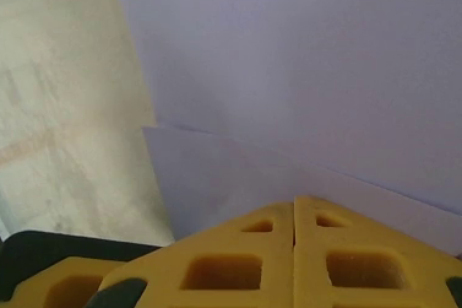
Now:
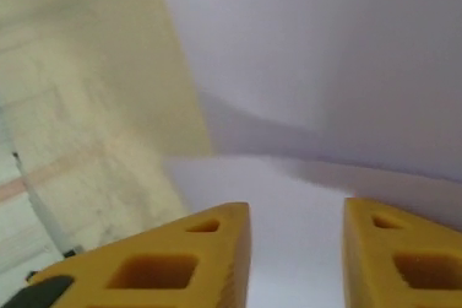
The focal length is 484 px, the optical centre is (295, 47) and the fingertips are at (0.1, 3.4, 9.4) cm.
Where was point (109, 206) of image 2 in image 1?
[58, 197]
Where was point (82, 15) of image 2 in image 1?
out of view
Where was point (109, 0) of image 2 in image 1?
out of view
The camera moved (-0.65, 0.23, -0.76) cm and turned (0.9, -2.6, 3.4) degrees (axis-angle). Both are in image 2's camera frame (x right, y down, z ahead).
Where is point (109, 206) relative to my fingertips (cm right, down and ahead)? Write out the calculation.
Match in image 1: (58, 197)
Lens distortion: small
With the camera's turn undone = (58, 197) rotated by (-0.9, 2.6, -3.4) degrees = (93, 215)
Disparity in x = 93 - 109 = -16 px
Pixels from centre = 93 - 295 = -202 px
Depth = (focal length × move right - pixels from centre × move ahead) / disparity = (484 × (-0.65) - (-202) × (-0.76)) / (-16) = (-314.6 - 153.52) / (-16) = -468.12 / (-16) = 29.3 cm
Right of the camera = (x - centre x) × depth / focal length = (109 - 295) × 29.3 / 484 = -11.3 cm
Down from the camera = (y - centre y) × depth / focal length = (206 - 47) × 29.3 / 484 = 9.6 cm
Offset = (right, down, depth) - fingertips = (-11.3, 9.6, 29.3) - (0.1, 3.4, 9.4) = (-11.4, 6.2, 19.9) cm
Between the fingers? no
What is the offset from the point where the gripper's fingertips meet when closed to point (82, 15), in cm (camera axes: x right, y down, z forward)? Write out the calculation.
Match in image 1: out of view, so can't triangulate
Depth ≈ 20.8 cm
Right of the camera = (x - centre x) × depth / focal length = (82 - 295) × 20.8 / 484 = -9.2 cm
Down from the camera = (y - centre y) × depth / focal length = (15 - 47) × 20.8 / 484 = -1.4 cm
Offset = (right, down, depth) - fingertips = (-9.2, -1.4, 20.8) - (0.1, 3.4, 9.4) = (-9.3, -4.8, 11.4) cm
Between the fingers? no
